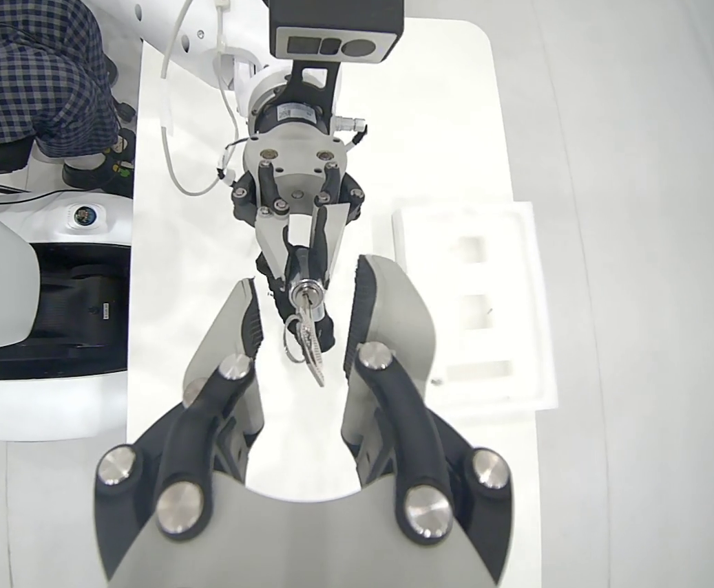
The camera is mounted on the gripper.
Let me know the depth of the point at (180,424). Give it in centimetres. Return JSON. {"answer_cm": 6.8}
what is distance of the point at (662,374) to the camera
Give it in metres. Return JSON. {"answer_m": 1.289}
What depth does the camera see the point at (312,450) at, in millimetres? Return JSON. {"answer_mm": 467}
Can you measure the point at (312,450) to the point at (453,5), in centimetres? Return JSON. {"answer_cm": 173.2}
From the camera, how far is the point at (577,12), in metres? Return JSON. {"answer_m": 1.420}
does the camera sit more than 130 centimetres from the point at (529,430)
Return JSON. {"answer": false}
